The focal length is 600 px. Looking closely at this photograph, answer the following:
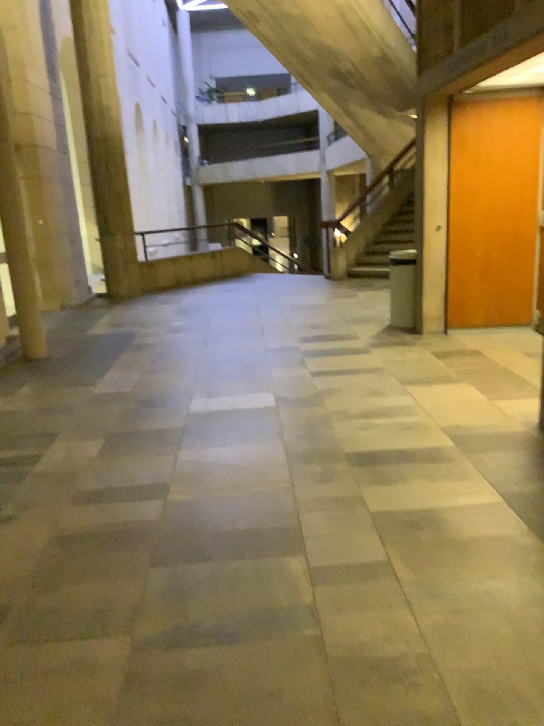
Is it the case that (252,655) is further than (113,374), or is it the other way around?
(113,374)

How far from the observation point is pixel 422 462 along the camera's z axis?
121 inches

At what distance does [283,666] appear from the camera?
5.81ft

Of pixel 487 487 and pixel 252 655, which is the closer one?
pixel 252 655

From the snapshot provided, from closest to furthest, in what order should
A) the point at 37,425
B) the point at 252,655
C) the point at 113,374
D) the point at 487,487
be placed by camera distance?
the point at 252,655 → the point at 487,487 → the point at 37,425 → the point at 113,374

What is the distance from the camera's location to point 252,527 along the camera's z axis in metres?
2.53

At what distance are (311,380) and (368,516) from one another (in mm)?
1991

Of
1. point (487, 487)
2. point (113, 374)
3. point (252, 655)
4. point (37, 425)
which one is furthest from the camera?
point (113, 374)

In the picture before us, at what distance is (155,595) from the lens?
212 centimetres

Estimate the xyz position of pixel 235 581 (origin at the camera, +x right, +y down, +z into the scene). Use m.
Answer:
(-0.13, 0.82, 2.18)

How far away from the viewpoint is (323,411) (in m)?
3.85

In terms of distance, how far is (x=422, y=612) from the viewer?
1.96 m

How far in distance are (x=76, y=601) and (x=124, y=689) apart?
0.49 meters

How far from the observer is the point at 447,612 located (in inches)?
76.9

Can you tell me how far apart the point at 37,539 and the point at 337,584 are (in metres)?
1.29

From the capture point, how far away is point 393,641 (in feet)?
6.03

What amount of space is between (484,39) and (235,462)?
9.96 ft

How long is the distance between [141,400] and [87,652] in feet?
8.30

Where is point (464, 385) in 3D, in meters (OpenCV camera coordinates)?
(1.36, 0.22, 4.24)

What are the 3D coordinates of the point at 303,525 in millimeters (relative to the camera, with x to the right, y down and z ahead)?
(136, 712, 2531)

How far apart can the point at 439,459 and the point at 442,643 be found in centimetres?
136

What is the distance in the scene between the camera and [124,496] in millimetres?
2869

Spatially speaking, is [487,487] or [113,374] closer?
[487,487]
